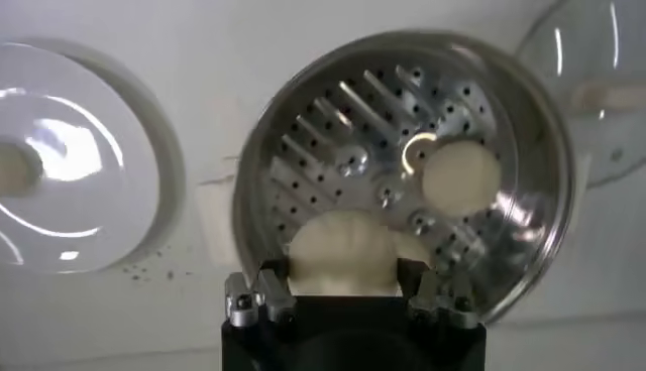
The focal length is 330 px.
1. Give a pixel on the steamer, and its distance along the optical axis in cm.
333,111, 32.3 centimetres
